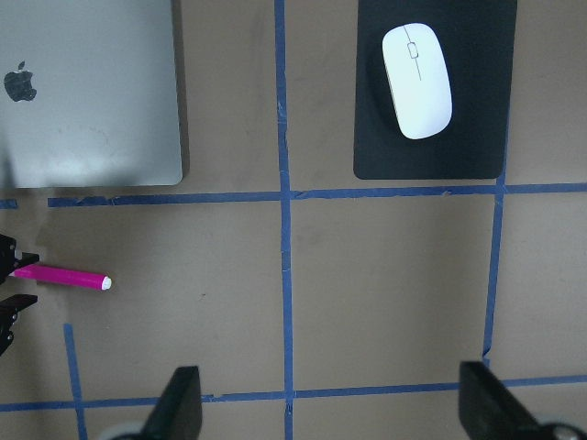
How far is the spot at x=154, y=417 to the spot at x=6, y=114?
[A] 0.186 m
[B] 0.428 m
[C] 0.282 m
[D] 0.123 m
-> [B]
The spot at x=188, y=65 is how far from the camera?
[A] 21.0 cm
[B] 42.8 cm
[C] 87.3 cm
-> [B]
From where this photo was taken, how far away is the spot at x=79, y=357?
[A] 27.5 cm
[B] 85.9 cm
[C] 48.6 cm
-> [C]
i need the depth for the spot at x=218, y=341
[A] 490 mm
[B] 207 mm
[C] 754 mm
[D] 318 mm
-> [A]
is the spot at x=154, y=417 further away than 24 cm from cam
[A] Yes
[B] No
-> [B]
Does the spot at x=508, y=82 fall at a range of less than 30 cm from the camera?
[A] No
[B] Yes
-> [A]
